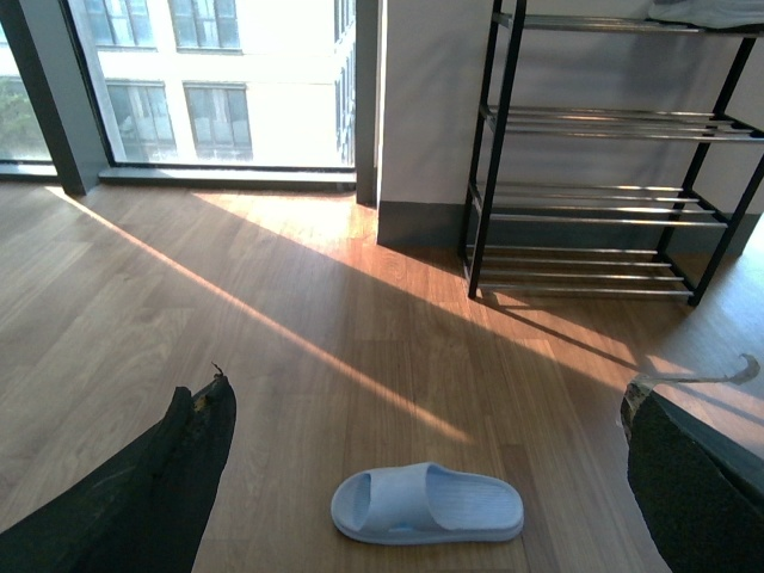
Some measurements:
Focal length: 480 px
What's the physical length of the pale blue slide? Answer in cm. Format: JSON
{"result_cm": 24}
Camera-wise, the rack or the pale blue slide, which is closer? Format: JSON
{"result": "pale blue slide"}
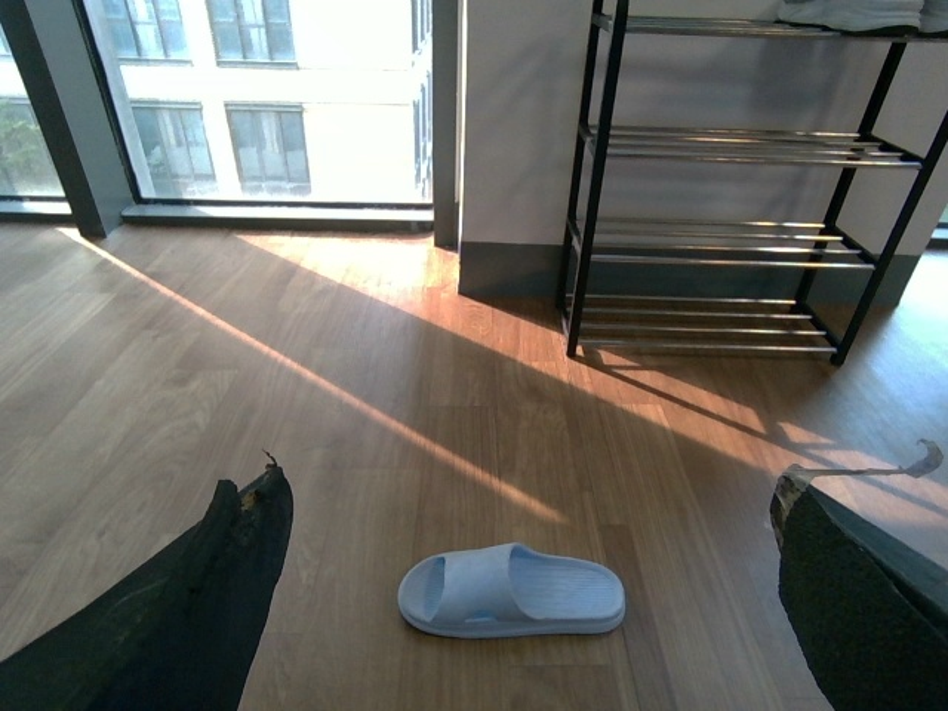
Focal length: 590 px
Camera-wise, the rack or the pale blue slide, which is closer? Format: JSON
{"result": "pale blue slide"}
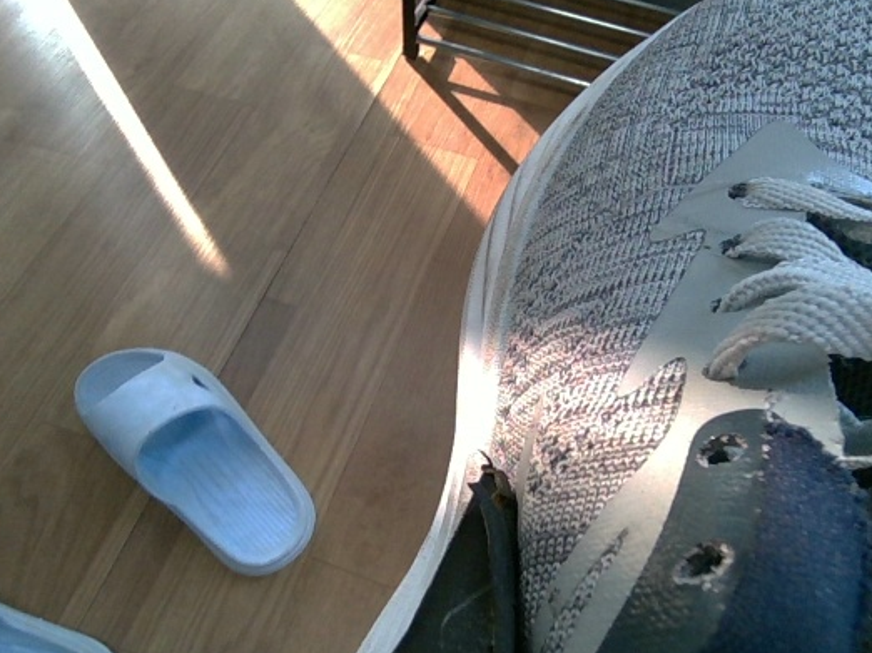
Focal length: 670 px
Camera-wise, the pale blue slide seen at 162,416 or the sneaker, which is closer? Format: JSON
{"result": "sneaker"}
